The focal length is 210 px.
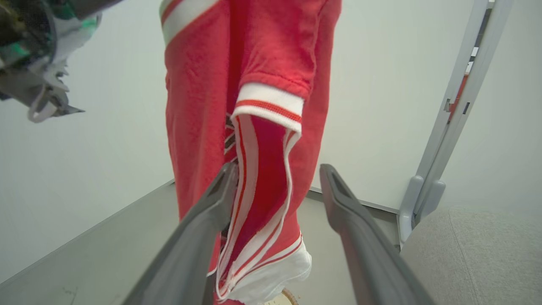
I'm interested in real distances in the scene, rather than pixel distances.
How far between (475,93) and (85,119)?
43.98 inches

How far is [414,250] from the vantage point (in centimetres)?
42.5

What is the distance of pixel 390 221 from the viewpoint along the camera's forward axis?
0.825 meters

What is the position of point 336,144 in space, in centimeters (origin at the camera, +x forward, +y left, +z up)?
(79.4, -24.9, 2.9)

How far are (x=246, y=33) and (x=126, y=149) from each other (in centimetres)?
77.1

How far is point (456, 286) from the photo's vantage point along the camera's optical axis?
282mm

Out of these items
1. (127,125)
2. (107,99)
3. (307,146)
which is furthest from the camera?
(127,125)

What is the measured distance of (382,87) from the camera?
662mm

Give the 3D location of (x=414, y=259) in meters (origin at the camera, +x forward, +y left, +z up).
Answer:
(0.403, -0.282, -0.212)

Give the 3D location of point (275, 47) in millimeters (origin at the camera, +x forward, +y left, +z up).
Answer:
(108, -2, 55)

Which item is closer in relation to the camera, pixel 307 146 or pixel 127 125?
pixel 307 146

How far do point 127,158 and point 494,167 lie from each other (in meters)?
1.189

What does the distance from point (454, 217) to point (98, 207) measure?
0.961 m

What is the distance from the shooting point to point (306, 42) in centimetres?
10.4

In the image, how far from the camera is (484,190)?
640 millimetres

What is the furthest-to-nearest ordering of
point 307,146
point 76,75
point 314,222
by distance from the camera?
point 314,222 → point 76,75 → point 307,146

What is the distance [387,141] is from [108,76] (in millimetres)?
916

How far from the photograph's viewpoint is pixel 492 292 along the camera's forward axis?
9.82 inches

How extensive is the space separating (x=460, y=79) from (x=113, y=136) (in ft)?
3.504

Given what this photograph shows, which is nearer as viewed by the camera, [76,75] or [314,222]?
[76,75]

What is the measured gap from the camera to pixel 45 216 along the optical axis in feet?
1.778

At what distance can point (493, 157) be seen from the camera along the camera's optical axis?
600 millimetres

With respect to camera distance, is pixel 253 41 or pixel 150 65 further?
pixel 150 65
